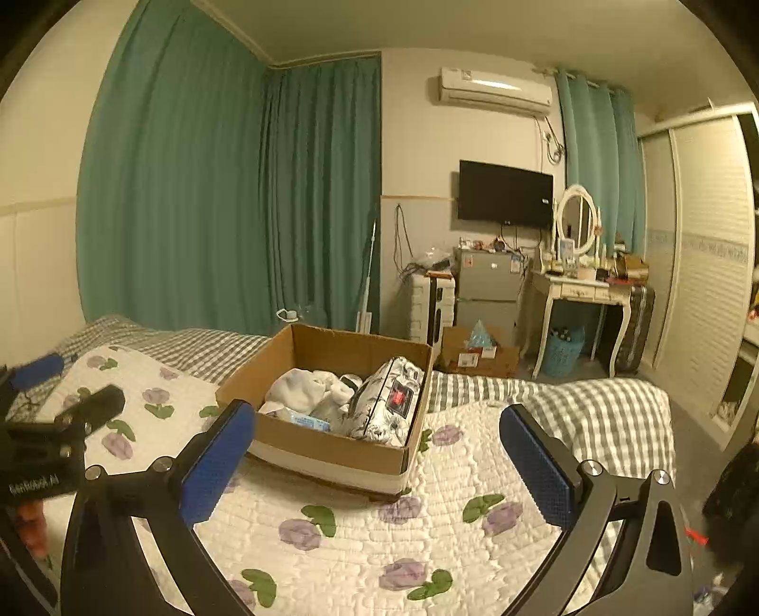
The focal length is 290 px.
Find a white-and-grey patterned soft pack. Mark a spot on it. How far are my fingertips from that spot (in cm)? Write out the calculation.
Where the fingertips would meet: pixel (381, 398), depth ≈ 12.9 cm
White-and-grey patterned soft pack: pixel (383, 409), depth ≈ 25.9 cm
Ahead = object depth - fingertip depth = 25.9 - 12.9 = 13.0 cm
Right of the fingertips ≈ 0.3 cm
Down from the fingertips ≈ 4.7 cm
Straight-line distance = √(ahead² + right² + down²) = √(13.0² + 0.3² + 4.7²) = 13.8 cm
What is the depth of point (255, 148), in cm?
175.1
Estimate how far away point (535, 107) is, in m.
1.47
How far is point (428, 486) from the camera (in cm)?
29.0
